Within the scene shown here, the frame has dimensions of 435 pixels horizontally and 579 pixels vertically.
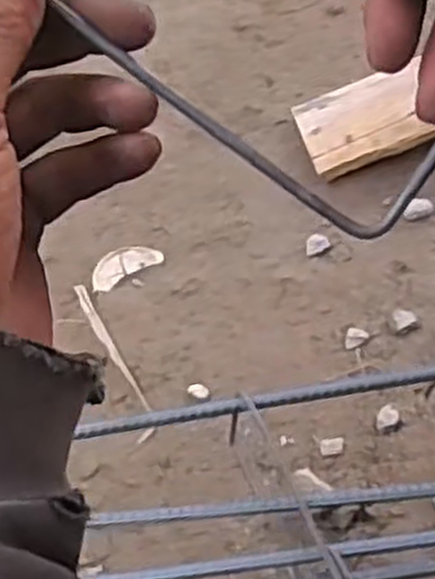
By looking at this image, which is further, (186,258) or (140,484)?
(186,258)

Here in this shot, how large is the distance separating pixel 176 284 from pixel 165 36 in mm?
371

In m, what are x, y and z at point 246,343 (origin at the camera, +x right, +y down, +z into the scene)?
(0.027, 0.050, 0.812)

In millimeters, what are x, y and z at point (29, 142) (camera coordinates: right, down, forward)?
(-61, -48, 277)

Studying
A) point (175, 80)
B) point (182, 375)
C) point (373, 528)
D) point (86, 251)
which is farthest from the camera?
point (175, 80)

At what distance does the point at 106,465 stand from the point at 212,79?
19.64 inches

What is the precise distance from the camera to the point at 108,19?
248 millimetres

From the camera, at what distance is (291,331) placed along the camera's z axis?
820mm

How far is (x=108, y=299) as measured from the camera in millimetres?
852

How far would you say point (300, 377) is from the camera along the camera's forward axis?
78.4 cm

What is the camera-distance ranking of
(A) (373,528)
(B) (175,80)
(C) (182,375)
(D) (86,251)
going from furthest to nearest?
(B) (175,80) > (D) (86,251) > (C) (182,375) > (A) (373,528)

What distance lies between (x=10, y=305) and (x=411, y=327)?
2.053 feet

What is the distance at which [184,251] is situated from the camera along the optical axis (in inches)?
34.76

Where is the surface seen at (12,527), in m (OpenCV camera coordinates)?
(-0.054, 0.063, 0.229)

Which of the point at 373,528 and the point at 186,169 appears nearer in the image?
the point at 373,528

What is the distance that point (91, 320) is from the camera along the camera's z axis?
0.830 meters

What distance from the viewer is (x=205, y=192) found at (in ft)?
3.001

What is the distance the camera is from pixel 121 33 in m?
0.250

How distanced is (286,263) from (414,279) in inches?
4.96

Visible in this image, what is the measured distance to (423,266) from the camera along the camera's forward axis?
2.785 ft

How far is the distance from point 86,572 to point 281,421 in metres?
0.211

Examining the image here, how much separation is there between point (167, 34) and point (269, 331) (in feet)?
1.480

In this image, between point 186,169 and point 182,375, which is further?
point 186,169
